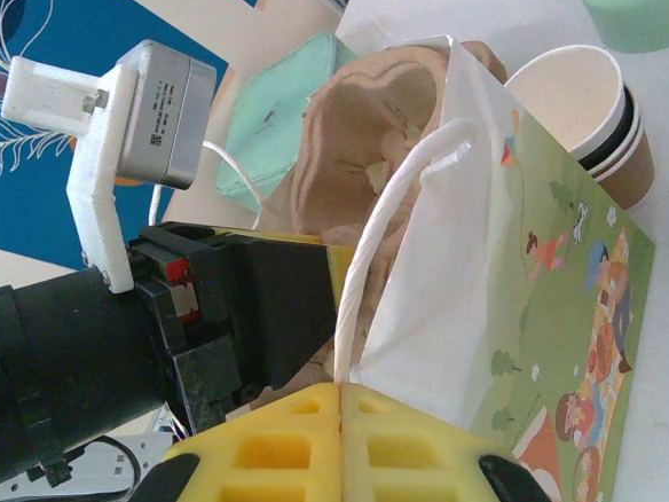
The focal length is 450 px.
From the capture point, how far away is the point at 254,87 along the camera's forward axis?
756 millimetres

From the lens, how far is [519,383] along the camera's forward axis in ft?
0.61

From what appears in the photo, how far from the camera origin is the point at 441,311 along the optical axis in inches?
5.59

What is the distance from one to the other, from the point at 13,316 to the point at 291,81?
0.60 meters

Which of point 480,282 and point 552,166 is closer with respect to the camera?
point 480,282

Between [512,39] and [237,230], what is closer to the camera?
[237,230]

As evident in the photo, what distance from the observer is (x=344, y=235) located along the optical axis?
0.23 m

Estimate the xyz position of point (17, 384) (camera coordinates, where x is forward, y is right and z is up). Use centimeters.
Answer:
(12.5, -8.9, -3.7)

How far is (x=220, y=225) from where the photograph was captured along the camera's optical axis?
2.674ft

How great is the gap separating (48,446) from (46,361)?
25 mm

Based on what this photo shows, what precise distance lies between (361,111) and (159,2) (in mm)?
606

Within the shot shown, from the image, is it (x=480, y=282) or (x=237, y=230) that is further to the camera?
(x=237, y=230)

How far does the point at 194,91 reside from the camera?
14.3cm

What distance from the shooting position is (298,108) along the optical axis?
2.061 ft

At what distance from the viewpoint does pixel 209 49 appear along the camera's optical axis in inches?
29.28

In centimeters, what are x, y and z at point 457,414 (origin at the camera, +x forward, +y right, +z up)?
(14.9, 4.1, -5.4)

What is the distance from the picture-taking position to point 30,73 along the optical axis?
0.14 metres

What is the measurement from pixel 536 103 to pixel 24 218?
67.3cm

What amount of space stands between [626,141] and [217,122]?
2.131 feet

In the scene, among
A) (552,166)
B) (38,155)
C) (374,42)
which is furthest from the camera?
(374,42)

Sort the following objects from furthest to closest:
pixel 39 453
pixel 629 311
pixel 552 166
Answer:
pixel 629 311, pixel 552 166, pixel 39 453

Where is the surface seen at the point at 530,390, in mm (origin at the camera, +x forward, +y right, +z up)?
(198, 86, -61)

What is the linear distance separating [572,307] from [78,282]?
21.8 centimetres
